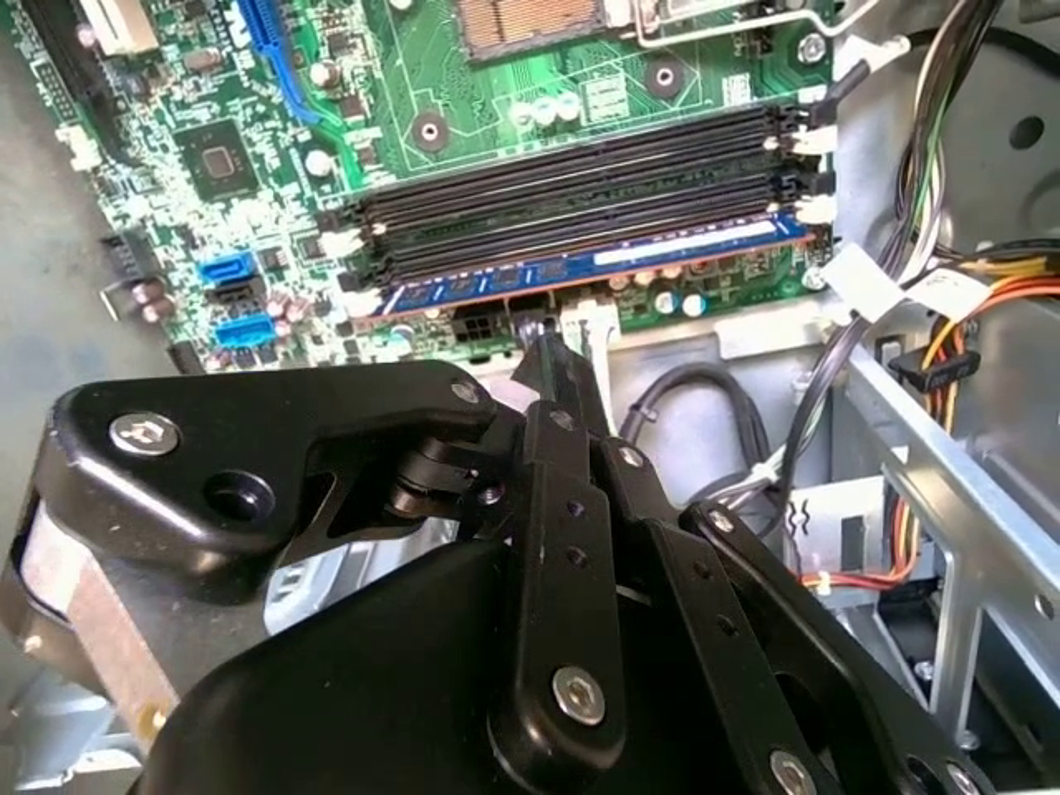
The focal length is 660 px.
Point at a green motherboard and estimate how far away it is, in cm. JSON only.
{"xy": [449, 116], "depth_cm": 20.7}
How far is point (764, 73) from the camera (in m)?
0.198
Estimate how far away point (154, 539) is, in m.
0.063
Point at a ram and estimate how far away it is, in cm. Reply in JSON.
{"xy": [580, 274], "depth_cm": 19.6}
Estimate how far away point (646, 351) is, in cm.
25.7
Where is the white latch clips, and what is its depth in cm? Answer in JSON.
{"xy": [812, 209], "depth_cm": 20.1}
